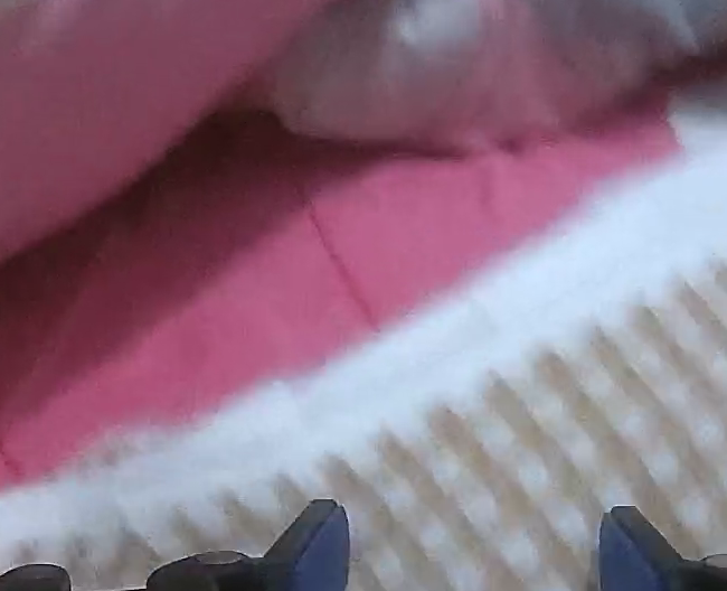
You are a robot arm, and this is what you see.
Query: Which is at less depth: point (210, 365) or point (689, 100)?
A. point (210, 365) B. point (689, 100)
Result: A. point (210, 365)
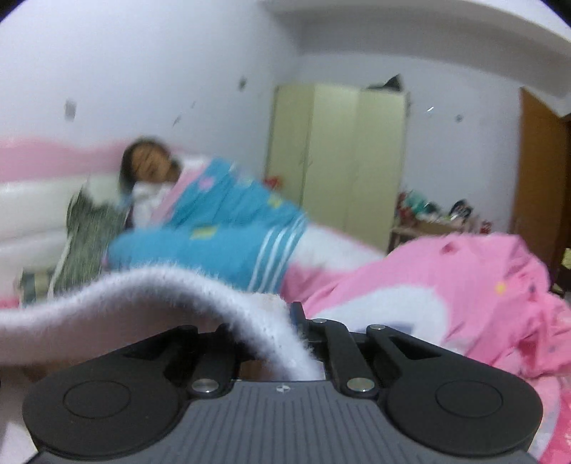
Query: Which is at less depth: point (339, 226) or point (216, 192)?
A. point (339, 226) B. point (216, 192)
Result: B. point (216, 192)
